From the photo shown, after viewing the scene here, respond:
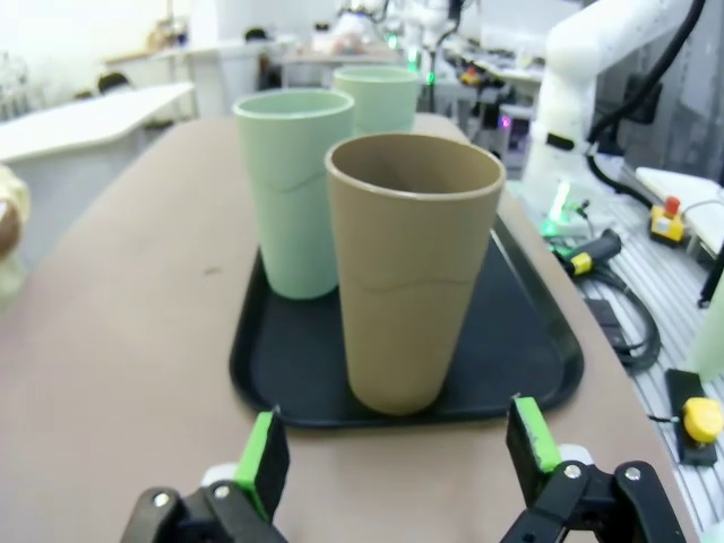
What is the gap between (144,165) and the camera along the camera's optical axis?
618 millimetres

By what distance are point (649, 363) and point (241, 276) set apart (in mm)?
534

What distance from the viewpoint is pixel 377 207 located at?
0.543 ft

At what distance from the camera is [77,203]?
101.7 cm

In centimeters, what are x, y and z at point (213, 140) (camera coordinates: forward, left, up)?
(70.7, 27.3, 25.6)

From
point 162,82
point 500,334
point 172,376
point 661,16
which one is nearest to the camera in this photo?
point 172,376

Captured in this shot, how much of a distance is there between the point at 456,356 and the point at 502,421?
0.063 metres

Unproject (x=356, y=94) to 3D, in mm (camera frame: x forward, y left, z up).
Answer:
(365, 3, 174)

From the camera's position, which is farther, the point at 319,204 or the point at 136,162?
the point at 136,162

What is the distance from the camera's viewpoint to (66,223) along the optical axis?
108.7cm

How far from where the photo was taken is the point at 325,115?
25.5cm

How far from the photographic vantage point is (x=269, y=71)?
13.642ft

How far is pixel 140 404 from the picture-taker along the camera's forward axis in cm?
25.8

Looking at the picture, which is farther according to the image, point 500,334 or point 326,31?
point 326,31

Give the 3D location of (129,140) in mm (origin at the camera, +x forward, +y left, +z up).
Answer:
(943, 615, 368)

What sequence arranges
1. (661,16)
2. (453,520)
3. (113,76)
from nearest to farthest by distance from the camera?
1. (453,520)
2. (661,16)
3. (113,76)

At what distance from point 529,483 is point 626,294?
616 millimetres

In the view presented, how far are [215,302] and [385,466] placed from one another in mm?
205

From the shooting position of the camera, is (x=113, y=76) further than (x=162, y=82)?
No

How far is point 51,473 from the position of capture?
201 millimetres

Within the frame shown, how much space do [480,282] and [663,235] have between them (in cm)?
65.7

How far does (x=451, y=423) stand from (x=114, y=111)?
1280 mm

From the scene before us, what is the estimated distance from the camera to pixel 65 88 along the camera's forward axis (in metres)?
3.819
